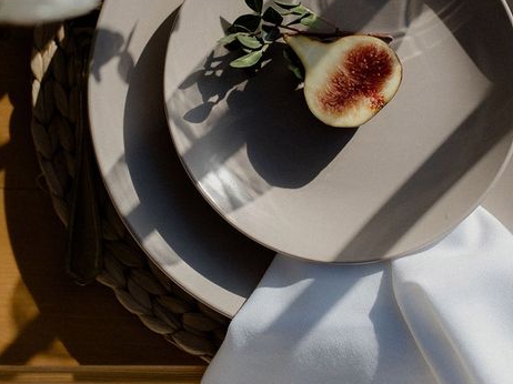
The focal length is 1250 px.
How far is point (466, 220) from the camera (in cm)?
67.5
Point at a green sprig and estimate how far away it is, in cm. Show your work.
Location: (267, 29)
Endpoints: (218, 43), (317, 14)
Span in pixels = sqrt((317 - 218)**2 + (43 - 14)**2) = 103 px
Real span ~ 5.5 cm
Depth = focal length * real span / span in pixels = 1250 * 5.5 / 103 = 66.7 cm
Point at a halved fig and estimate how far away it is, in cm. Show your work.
Location: (346, 77)
Endpoints: (285, 41), (396, 90)
Span in pixels = sqrt((396 - 285)**2 + (90 - 41)**2) = 121 px
Real span ~ 6.4 cm
Depth = focal length * real span / span in pixels = 1250 * 6.4 / 121 = 66.1 cm
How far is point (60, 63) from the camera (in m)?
0.714
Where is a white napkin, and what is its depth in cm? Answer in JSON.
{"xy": [392, 355], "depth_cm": 66.5}
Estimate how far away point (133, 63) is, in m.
0.676
